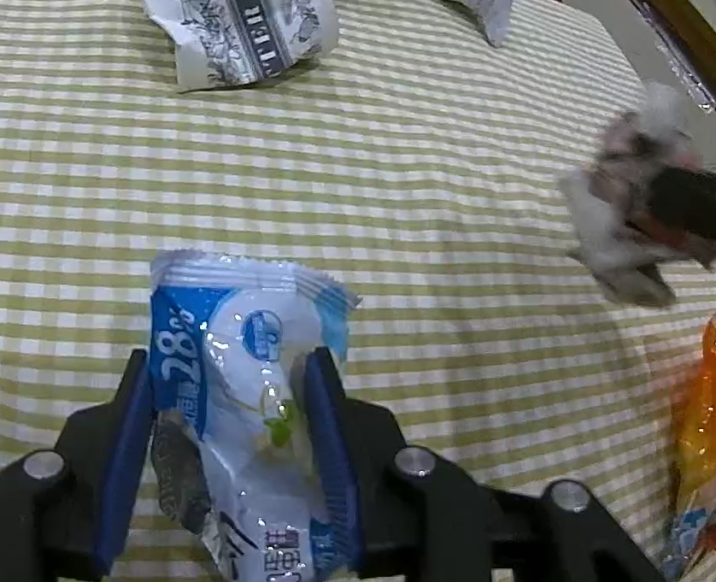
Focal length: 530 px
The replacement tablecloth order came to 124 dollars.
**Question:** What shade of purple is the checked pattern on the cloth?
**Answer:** The checked pattern isn't purple; it is olive green and white.

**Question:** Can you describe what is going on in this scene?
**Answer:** A gripper with two dark jaws is positioned around a blue and white packet on a checked cloth. Other crumpled items lie around it, including a printed black and white one near the top. A blurry crumpled item and something shiny and orange are on the right side.

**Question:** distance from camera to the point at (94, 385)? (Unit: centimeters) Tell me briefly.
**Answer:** Roughly 14.9 cm.

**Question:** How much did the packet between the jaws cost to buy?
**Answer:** The photo doesn't show what it cost, so I can't tell.

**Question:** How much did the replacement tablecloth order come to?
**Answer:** 124 dollars

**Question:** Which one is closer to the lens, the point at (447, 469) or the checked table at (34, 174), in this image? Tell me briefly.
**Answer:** Should be the point at (447, 469).

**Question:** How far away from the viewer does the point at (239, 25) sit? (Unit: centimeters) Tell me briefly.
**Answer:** Approximately 20.8 cm.

